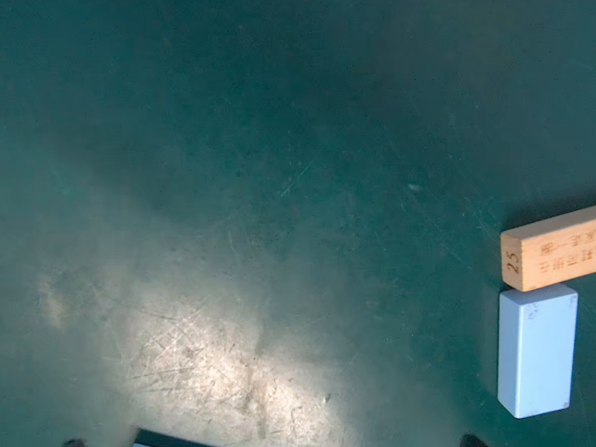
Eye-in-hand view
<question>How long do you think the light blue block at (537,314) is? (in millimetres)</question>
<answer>62 millimetres</answer>
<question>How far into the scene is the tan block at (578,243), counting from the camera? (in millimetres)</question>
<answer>163 millimetres</answer>
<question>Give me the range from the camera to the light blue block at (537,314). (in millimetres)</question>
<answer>170 millimetres</answer>
